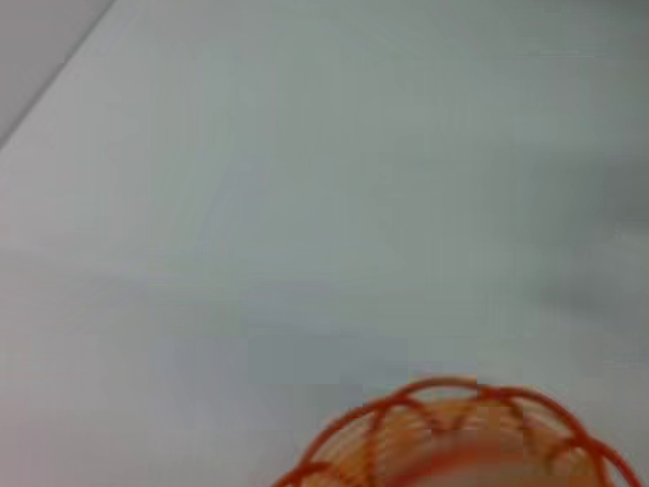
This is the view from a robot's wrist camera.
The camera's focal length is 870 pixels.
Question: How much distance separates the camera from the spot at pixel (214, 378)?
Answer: 0.358 m

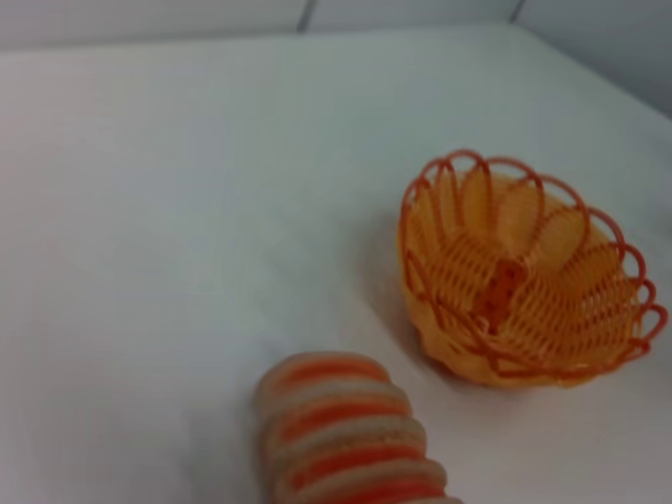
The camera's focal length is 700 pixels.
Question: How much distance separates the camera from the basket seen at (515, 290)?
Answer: 0.375 m

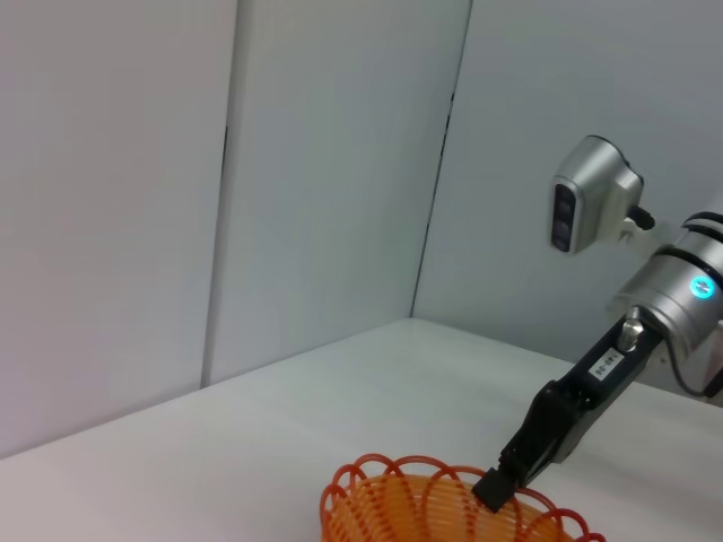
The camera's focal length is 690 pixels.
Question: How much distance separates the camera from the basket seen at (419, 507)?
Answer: 0.388 m

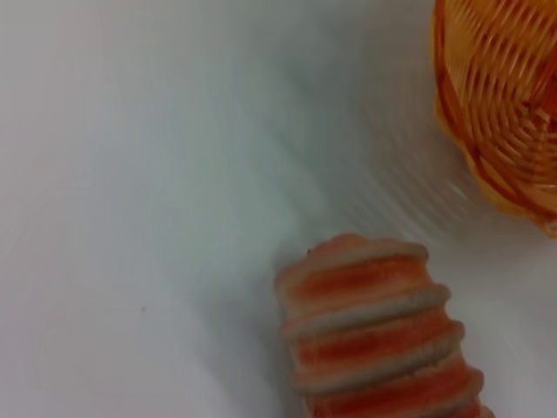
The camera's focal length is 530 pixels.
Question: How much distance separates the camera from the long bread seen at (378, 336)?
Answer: 0.163 m

